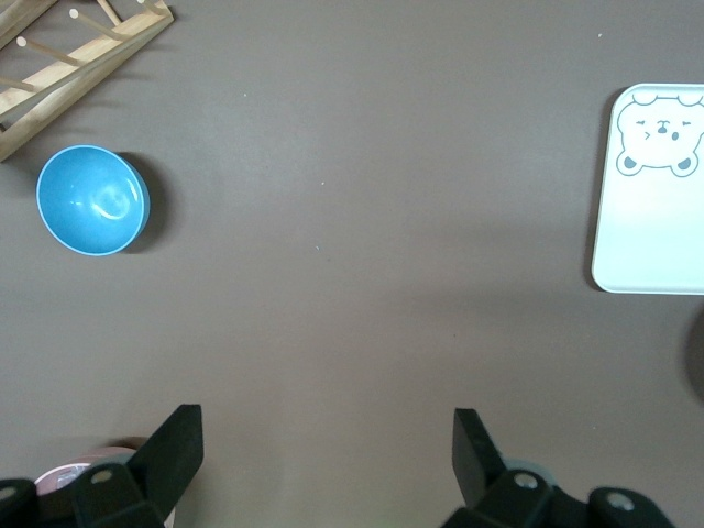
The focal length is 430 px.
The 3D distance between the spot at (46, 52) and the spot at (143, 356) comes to 0.393m.
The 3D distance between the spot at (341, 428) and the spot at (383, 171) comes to 0.374m.
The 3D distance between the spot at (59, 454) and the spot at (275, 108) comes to 0.608m.
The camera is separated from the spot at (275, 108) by 0.547m.
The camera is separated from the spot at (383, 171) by 0.559m.
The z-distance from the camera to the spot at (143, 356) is 0.612m.
